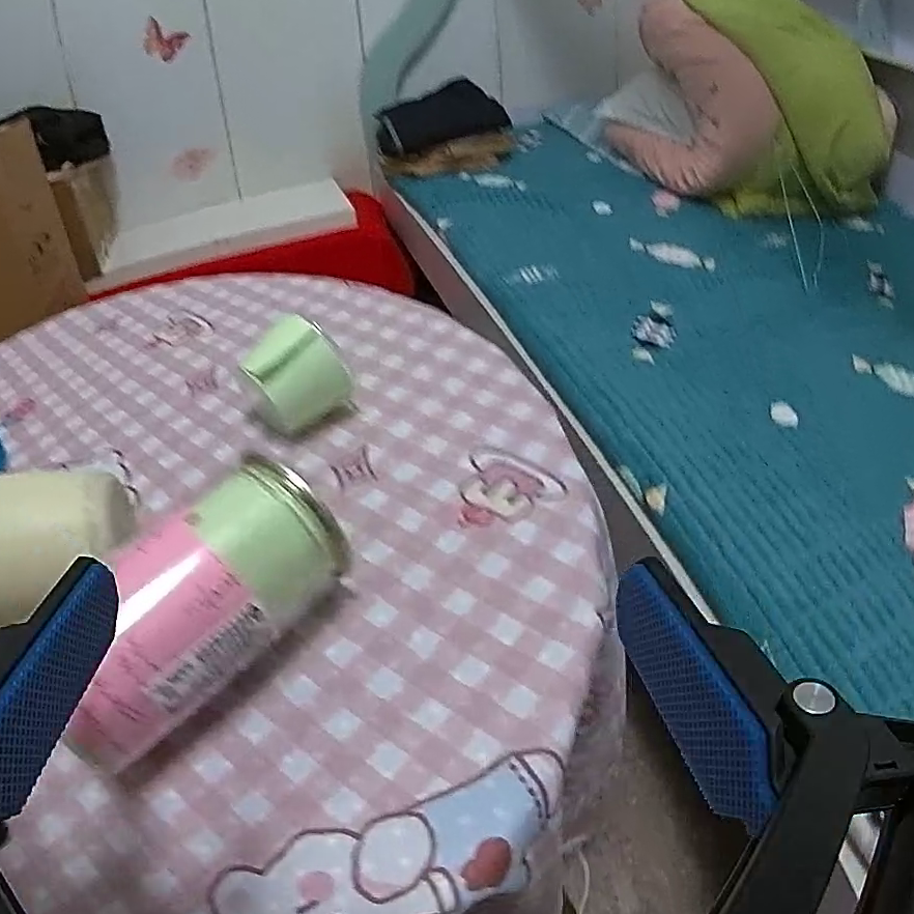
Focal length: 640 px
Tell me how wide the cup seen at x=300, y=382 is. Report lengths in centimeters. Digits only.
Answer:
5.0
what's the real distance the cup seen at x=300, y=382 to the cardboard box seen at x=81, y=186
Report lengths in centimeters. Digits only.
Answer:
133.4
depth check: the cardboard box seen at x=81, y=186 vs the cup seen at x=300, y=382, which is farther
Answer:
cardboard box
